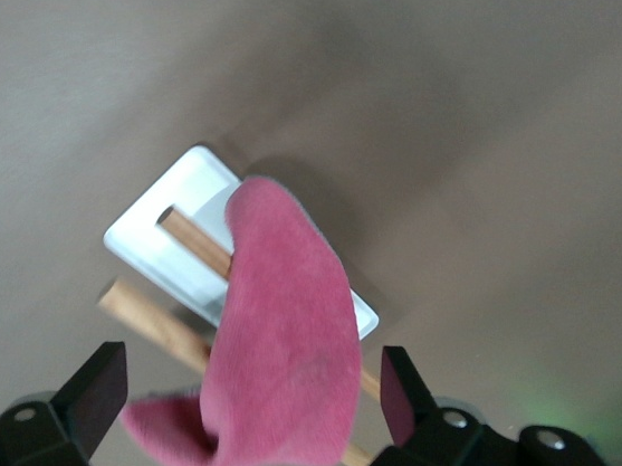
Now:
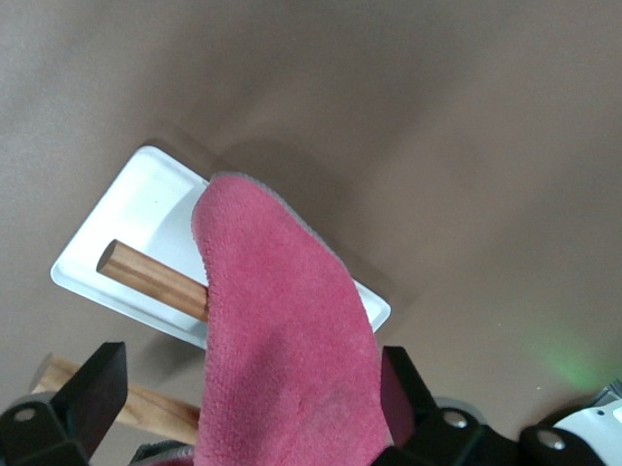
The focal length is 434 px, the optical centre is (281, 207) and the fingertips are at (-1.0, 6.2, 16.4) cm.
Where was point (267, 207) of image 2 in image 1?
[286, 205]
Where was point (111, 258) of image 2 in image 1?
[168, 217]
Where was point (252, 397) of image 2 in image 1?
[253, 342]
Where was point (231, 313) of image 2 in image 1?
[247, 276]
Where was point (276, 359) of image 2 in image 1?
[275, 319]
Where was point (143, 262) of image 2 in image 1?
[191, 224]
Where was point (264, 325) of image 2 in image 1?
[270, 292]
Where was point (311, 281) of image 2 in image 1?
[312, 268]
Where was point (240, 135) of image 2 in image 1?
[274, 149]
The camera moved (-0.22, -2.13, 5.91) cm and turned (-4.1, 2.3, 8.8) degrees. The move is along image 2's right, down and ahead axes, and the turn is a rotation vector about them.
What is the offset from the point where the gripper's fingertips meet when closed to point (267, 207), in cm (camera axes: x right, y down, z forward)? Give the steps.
In image 1: (286, 205)
Lens distortion: small
With the camera's turn undone = (286, 205) rotated by (4.1, -2.3, -8.8) degrees = (266, 175)
Disparity in y = 175 - 207 = -32 px
Pixels from centre = 175 - 207 = -32 px
Depth = (focal length * move down - pixels from centre * move ahead) / disparity = (434 * (-2.13) - (-32) * 5.91) / (-32) = (-924.42 - (-189.12)) / (-32) = -735.3 / (-32) = 23.0 cm
Right of the camera = (x - centre x) * depth / focal length = (267 - 281) * 23.0 / 434 = -0.7 cm
Down from the camera = (y - centre y) * depth / focal length = (207 - 207) * 23.0 / 434 = 0.0 cm
Offset = (right, down, depth) - fingertips = (-0.7, 0.0, 23.0) - (-1.0, 6.2, 16.4) = (0.3, -6.2, 6.6) cm
Between the fingers? no
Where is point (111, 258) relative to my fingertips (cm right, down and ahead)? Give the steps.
In image 1: (168, 217)
Lens distortion: small
With the camera's turn undone = (168, 217) rotated by (4.1, -2.3, -8.8) degrees = (150, 205)
Disparity in y = 205 - 258 = -53 px
Pixels from centre = 205 - 207 = -2 px
Depth = (focal length * move down - pixels from centre * move ahead) / disparity = (434 * (-2.13) - (-2) * 5.91) / (-53) = (-924.42 - (-11.82)) / (-53) = -912.6 / (-53) = 17.2 cm
Right of the camera = (x - centre x) * depth / focal length = (111 - 281) * 17.2 / 434 = -6.7 cm
Down from the camera = (y - centre y) * depth / focal length = (258 - 207) * 17.2 / 434 = 2.0 cm
Offset = (right, down, depth) - fingertips = (-6.7, 2.0, 17.2) - (-1.0, 6.2, 16.4) = (-5.7, -4.2, 0.8) cm
Between the fingers? no
